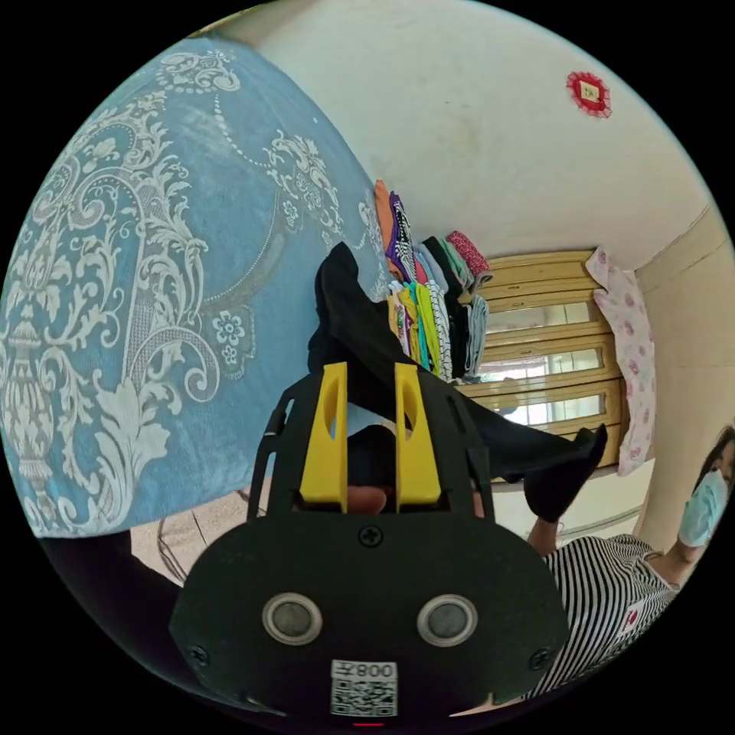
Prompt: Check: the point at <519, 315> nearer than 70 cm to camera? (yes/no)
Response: No.

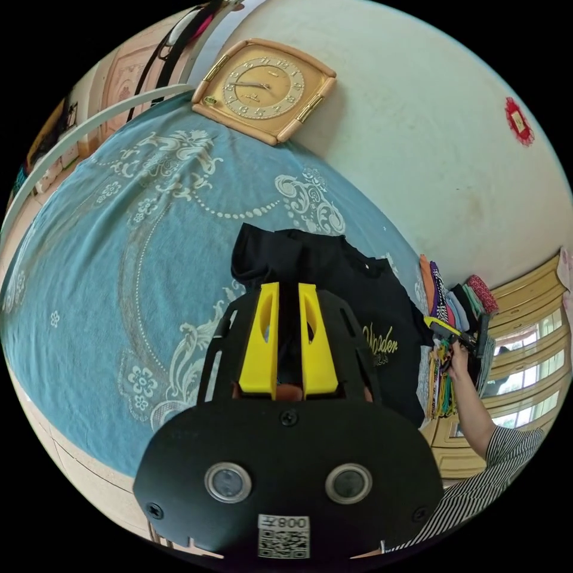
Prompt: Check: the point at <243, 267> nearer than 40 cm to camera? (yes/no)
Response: Yes.

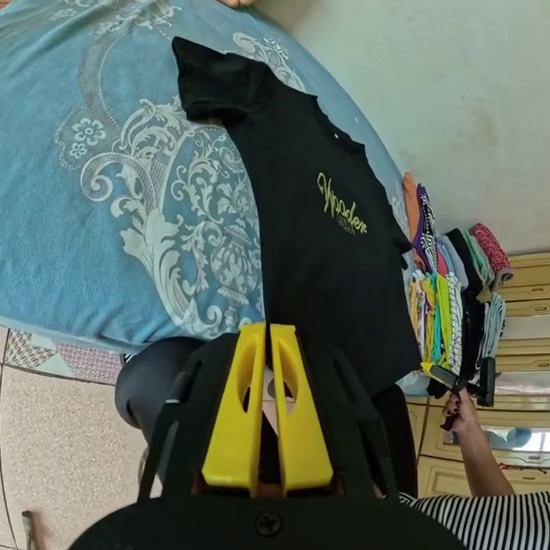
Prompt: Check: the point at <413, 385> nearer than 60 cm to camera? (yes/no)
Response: No.

